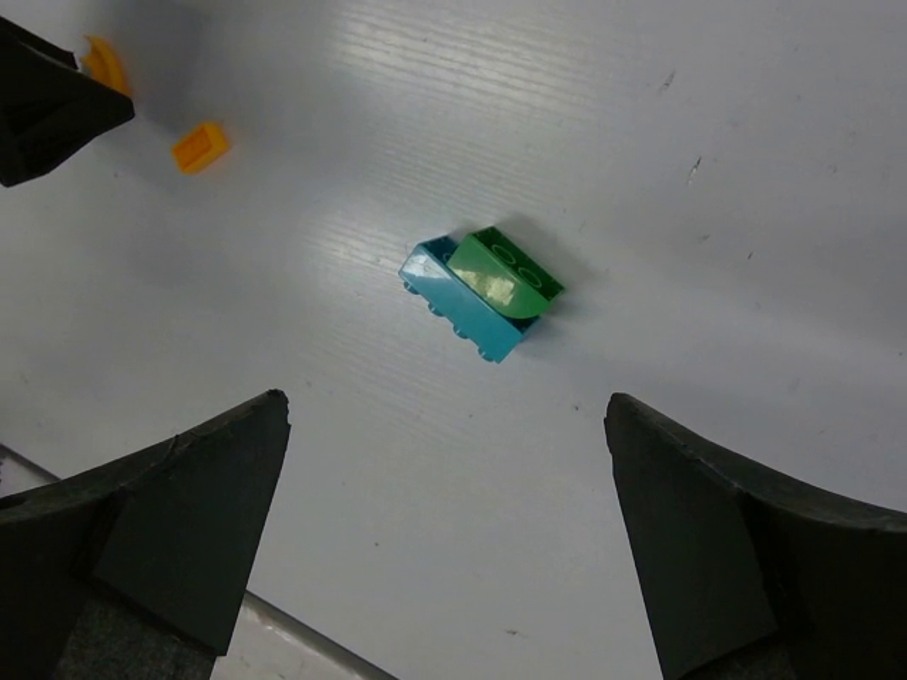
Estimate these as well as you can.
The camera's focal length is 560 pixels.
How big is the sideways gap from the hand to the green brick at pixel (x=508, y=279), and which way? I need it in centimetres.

My estimate is 2.3 centimeters right.

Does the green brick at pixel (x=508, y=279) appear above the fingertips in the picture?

Yes.

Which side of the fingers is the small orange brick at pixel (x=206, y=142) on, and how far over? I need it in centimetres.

Maybe 14.0 centimeters left.

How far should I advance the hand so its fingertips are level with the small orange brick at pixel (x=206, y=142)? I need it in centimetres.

19.8 centimeters.

